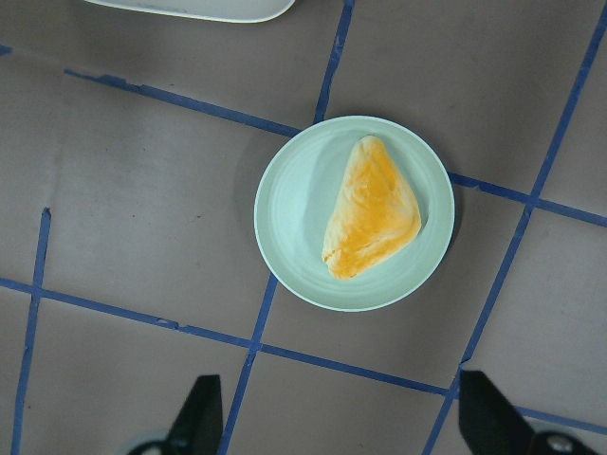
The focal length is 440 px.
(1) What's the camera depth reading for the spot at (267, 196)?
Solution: 0.440 metres.
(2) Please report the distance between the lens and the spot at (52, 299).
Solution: 0.483 metres.
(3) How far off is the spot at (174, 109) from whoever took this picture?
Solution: 0.434 metres.
